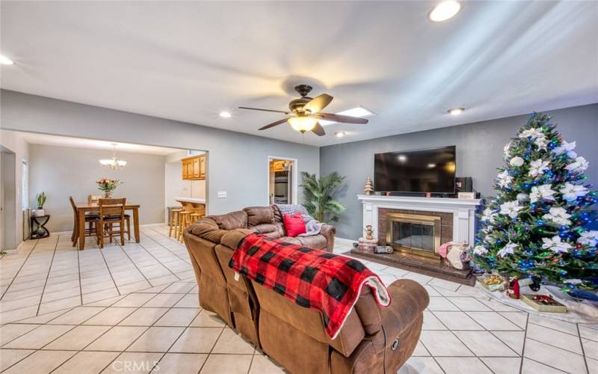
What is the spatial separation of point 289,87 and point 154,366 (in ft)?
8.95

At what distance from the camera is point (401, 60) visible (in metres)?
2.13

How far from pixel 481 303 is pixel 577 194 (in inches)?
59.9

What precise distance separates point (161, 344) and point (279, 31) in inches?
104

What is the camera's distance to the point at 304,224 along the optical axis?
4344mm

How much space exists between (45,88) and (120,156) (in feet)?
18.0

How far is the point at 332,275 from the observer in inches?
46.0

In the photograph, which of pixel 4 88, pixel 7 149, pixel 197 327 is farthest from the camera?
pixel 7 149

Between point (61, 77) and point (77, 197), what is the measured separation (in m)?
6.08

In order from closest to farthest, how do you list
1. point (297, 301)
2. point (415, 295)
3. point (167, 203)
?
point (297, 301)
point (415, 295)
point (167, 203)

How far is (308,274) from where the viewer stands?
125 centimetres

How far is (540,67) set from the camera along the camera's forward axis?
2.22 meters

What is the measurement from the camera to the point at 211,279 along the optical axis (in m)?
2.35

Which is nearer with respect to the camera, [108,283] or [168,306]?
[168,306]

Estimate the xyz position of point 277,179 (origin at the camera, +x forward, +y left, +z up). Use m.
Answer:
(6.91, 0.60, 0.20)

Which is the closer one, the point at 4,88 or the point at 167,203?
the point at 4,88

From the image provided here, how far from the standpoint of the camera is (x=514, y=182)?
117 inches

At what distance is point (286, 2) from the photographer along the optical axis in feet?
4.85

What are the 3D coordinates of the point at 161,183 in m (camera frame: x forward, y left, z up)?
(8.26, 4.62, 0.11)

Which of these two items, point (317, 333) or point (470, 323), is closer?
point (317, 333)

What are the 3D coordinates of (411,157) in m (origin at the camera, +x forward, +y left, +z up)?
(4.70, -2.15, 0.56)

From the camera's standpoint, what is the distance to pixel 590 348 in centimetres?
205

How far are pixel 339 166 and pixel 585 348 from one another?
4688 mm
